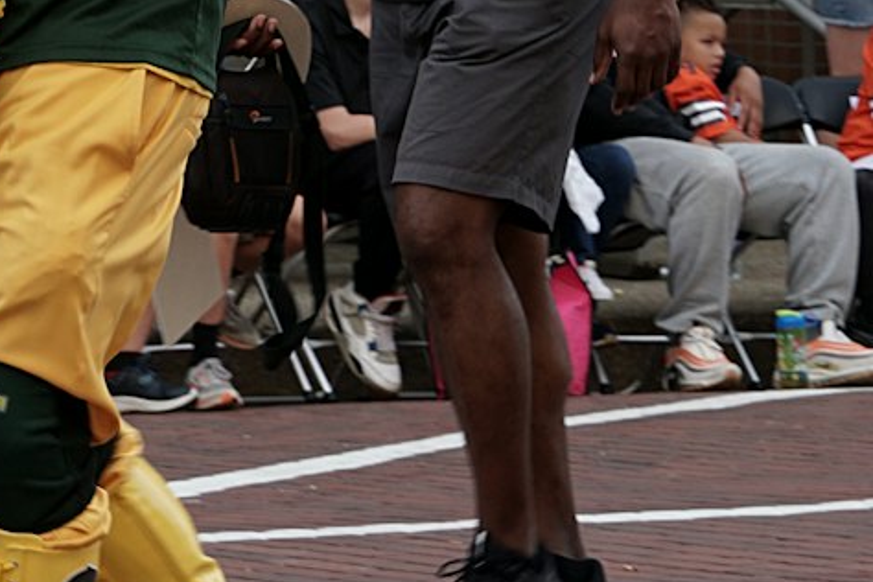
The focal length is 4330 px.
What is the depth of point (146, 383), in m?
11.945
